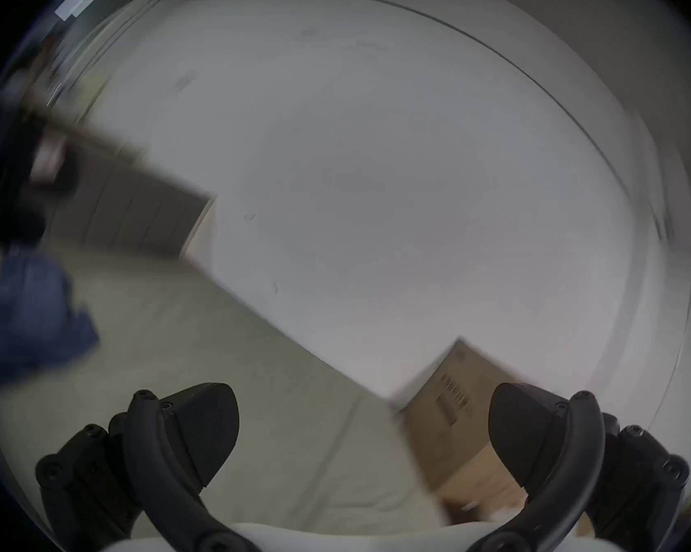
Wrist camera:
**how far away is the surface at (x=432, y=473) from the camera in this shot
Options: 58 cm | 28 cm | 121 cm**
58 cm

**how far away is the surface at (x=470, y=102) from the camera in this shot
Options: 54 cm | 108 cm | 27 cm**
108 cm

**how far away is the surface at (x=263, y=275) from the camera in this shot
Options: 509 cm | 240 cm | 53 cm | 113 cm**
113 cm

